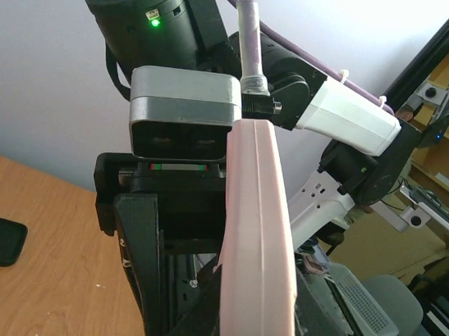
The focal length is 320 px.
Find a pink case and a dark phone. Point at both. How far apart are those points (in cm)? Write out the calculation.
Pink case: at (258, 283), depth ≈ 6.2 cm
Dark phone: at (10, 234), depth ≈ 45.4 cm
Gap across the image ≈ 35.6 cm
Depth gap = 45.4 − 6.2 = 39.2 cm
Distance = √(gap across the image² + depth gap²) = √(35.6² + 39.2²) = 53.0 cm
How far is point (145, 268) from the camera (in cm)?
14.3
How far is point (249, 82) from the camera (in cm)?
13.6
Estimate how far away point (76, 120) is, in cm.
62.5
